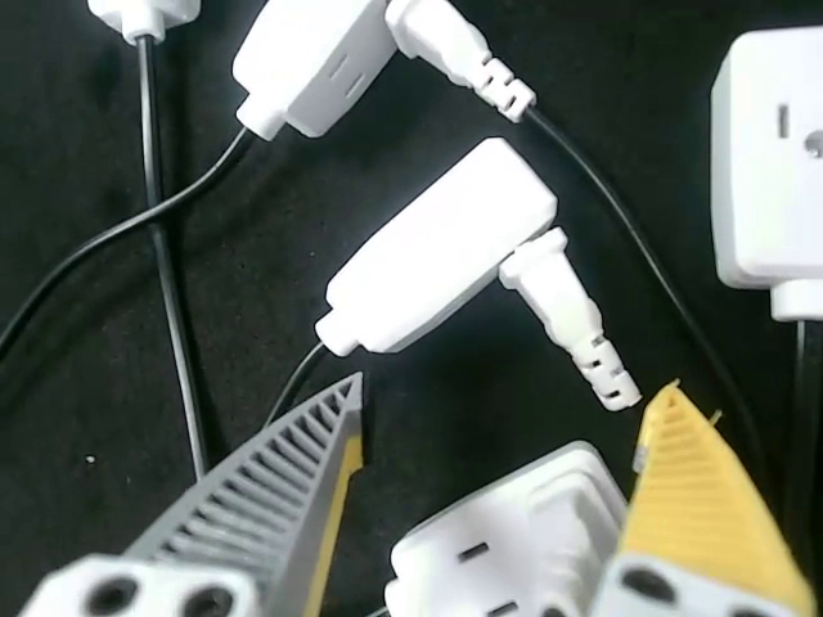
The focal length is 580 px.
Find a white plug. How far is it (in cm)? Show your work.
Position in the image: (572, 321)
Opposite edges: (526, 243), (600, 401)
Span in pixels = sqrt((600 - 526)^2 + (401 - 243)^2) = 174 px
Actual span ≈ 3.7 cm
Distance = focal length * actual span / span in pixels = 580 * 3.7 / 174 = 12.3 cm
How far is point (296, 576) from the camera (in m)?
0.082
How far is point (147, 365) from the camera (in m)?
0.162
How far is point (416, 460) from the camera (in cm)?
13.8
